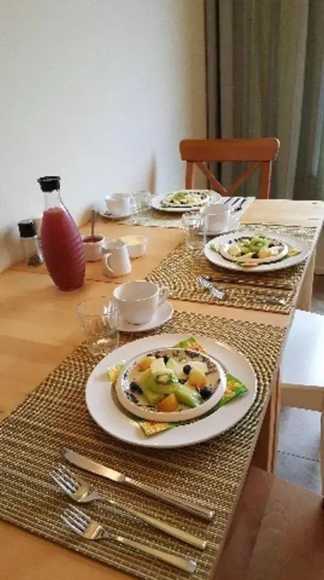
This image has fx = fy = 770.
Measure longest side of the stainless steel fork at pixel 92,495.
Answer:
Approximately 0.237m
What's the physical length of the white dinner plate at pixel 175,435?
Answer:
Approximately 0.264m
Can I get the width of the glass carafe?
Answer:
Approximately 0.080m
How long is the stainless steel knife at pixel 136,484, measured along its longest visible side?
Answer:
Approximately 0.227m
